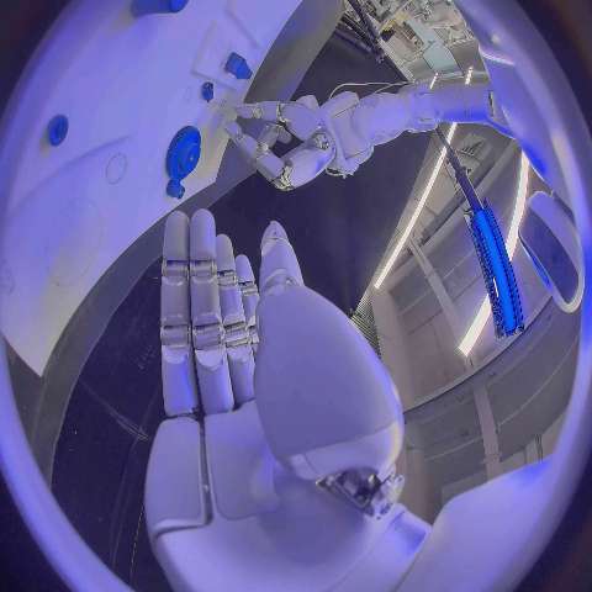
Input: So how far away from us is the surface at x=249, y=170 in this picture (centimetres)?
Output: 57.8 centimetres
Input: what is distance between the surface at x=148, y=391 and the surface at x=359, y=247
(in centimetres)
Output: 147.5 centimetres
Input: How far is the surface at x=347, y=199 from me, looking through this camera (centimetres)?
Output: 108.6 centimetres
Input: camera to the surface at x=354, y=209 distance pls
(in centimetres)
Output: 111.6 centimetres
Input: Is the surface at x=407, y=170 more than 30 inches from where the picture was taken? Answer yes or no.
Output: yes
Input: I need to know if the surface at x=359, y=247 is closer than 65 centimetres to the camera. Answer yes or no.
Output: no
